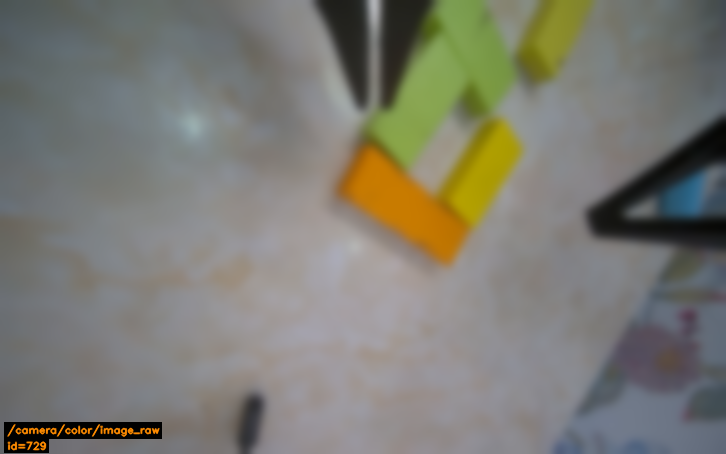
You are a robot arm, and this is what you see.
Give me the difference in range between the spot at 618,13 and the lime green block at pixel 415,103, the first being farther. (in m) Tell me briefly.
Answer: 0.066 m, approximately.
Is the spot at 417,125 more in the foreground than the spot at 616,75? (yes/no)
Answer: Yes
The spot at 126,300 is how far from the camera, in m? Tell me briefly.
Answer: Roughly 0.114 m from the viewpoint.
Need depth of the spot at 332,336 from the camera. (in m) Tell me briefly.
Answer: Around 0.163 m.
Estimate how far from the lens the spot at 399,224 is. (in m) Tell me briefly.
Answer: Roughly 0.145 m.
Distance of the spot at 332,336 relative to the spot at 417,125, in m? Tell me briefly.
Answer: About 0.128 m apart.
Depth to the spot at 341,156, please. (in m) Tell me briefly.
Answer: Roughly 0.136 m from the viewpoint.
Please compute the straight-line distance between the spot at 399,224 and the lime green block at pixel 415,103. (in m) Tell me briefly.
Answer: 0.060 m
